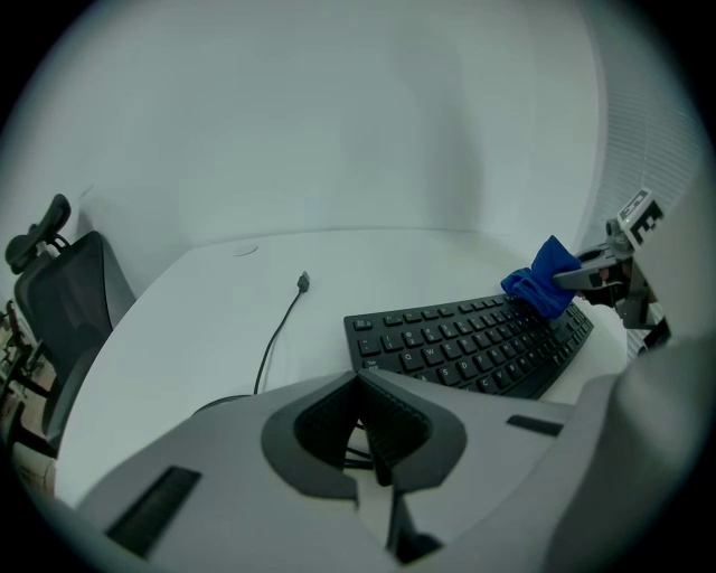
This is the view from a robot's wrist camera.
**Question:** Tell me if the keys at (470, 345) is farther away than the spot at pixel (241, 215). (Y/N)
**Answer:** N

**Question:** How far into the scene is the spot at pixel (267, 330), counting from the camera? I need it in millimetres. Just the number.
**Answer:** 164

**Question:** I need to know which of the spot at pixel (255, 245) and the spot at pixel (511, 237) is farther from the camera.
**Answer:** spot at pixel (511, 237)

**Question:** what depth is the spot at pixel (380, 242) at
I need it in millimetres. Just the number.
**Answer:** 369

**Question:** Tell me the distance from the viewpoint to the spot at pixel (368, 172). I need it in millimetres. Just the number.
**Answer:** 369

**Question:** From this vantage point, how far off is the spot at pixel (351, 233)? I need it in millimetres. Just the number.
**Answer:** 408

